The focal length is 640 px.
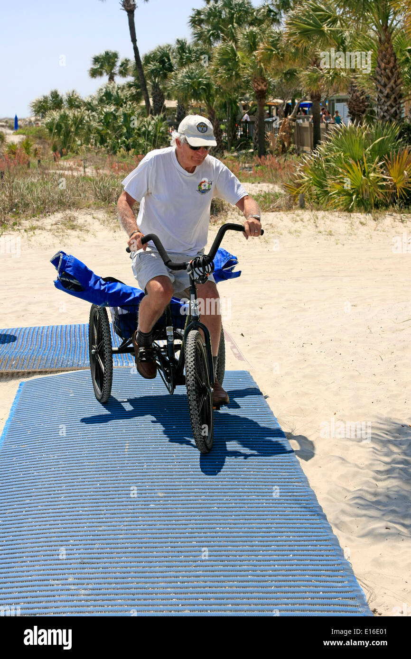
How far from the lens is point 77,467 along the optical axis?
12.5ft

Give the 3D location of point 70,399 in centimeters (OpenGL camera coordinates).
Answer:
(-103, -54, -488)

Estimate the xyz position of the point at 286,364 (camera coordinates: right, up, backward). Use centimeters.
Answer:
(73, -32, -572)

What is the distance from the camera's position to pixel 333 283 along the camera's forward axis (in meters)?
8.55

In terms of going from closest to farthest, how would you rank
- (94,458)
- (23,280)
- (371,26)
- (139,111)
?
1. (94,458)
2. (23,280)
3. (371,26)
4. (139,111)

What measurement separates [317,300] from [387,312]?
3.22 ft

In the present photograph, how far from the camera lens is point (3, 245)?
11.1 meters

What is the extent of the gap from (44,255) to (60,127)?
1512cm

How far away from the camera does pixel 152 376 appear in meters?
4.18

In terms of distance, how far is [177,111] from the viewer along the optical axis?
33.2m

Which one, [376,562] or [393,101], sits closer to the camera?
[376,562]

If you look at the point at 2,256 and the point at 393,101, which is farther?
the point at 393,101

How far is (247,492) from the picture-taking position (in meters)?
3.53

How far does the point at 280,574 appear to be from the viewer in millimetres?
2838

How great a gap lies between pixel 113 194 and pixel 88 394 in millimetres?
9274

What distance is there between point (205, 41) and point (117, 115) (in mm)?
10813

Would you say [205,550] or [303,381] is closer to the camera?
[205,550]

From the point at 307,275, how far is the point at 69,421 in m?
5.41

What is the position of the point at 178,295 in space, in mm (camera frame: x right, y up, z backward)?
(-182, 226, -4254)

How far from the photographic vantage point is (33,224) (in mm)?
12180

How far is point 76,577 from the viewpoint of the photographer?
2.81 meters

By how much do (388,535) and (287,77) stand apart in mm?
26620

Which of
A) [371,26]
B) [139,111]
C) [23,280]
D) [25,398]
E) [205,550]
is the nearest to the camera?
[205,550]
